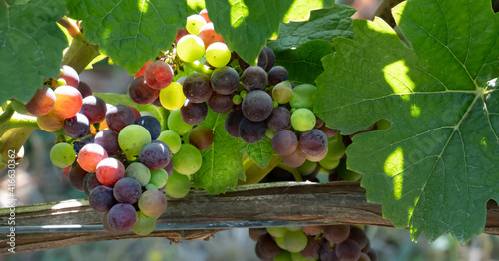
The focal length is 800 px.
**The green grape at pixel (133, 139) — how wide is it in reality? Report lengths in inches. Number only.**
0.5

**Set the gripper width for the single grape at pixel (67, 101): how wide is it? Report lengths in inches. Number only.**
0.5

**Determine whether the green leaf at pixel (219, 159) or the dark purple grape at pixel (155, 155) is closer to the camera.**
dark purple grape

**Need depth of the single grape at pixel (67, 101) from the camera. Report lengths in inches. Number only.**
12.6

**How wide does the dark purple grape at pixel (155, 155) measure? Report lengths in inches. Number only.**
0.5

